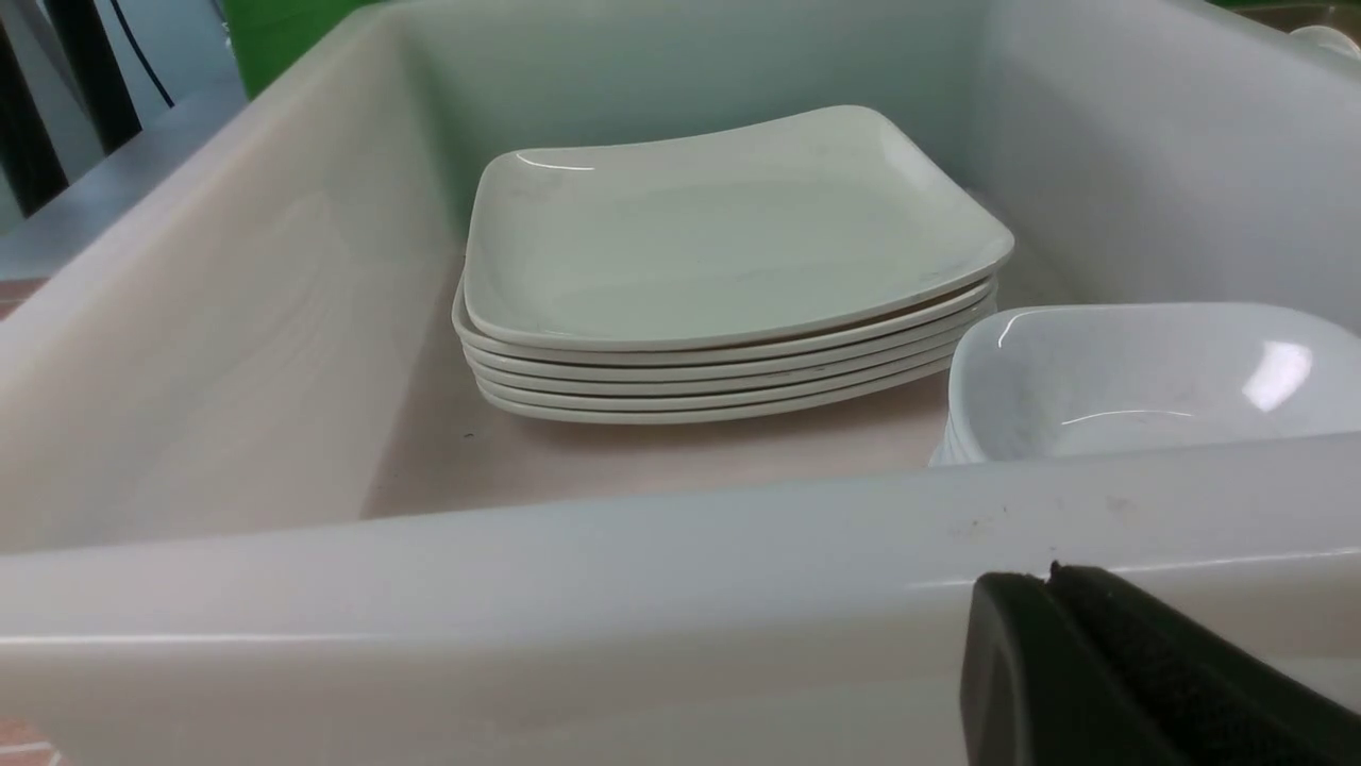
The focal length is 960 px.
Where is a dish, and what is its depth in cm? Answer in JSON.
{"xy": [762, 232], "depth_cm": 49.0}
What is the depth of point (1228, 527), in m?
0.141
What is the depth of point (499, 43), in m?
0.557
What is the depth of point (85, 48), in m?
0.834
